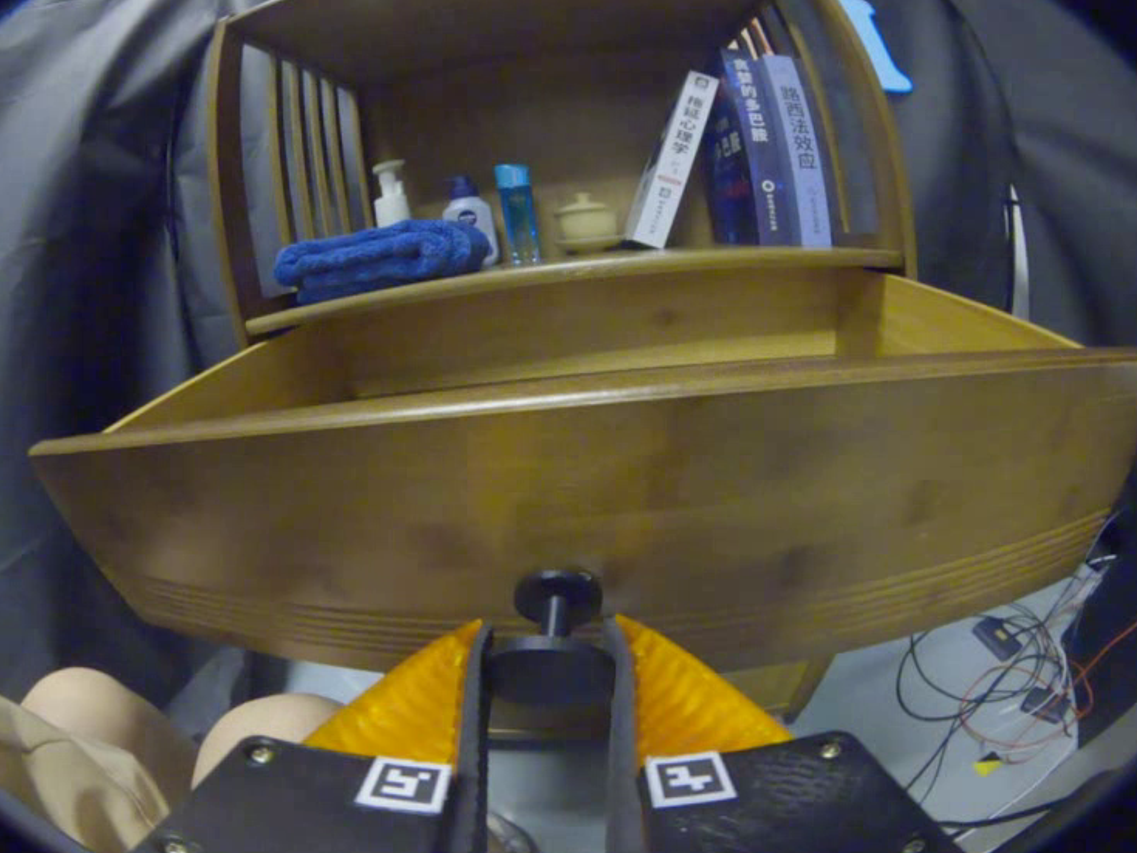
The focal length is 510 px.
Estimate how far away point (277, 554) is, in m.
0.17
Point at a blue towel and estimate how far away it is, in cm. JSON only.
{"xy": [399, 253], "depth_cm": 37.5}
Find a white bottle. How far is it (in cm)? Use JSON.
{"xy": [469, 211], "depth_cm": 55.9}
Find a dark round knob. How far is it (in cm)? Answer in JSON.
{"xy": [559, 593], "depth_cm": 15.2}
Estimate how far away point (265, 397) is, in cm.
35.7
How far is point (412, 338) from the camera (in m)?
0.46
